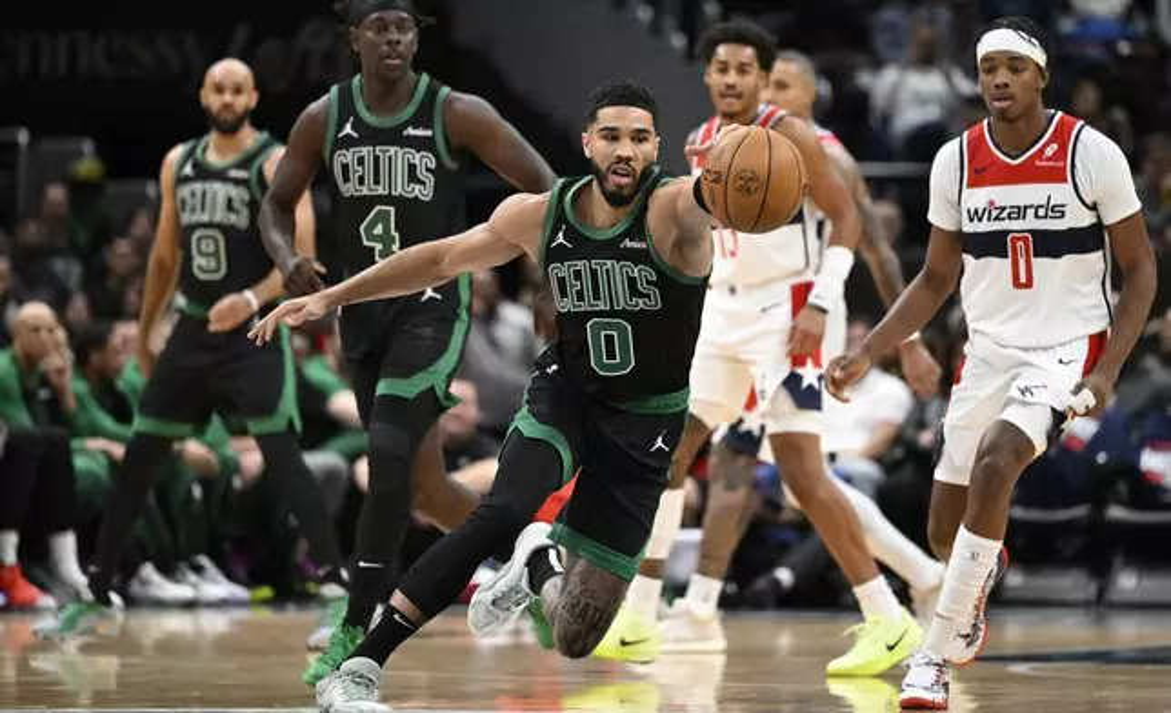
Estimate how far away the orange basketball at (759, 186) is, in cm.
1076.8
